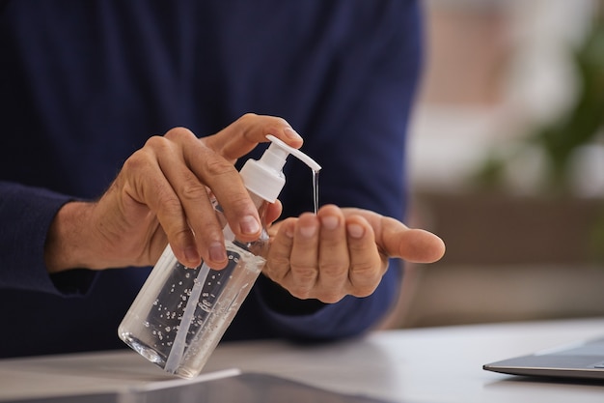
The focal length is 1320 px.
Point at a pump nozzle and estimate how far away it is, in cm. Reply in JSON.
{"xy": [271, 169], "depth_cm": 91.3}
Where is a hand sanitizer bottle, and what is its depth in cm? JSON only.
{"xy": [203, 290], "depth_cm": 95.3}
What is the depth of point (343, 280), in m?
0.951
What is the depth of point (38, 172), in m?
1.276
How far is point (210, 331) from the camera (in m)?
0.971
